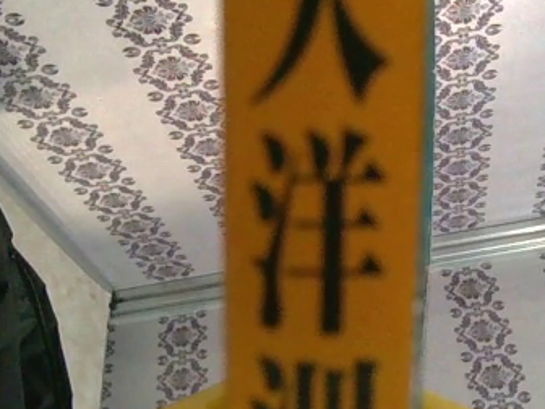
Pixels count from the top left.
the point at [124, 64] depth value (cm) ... 57.8
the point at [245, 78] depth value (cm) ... 4.6
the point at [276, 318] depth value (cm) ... 4.9
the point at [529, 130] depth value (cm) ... 69.5
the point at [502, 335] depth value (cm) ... 80.1
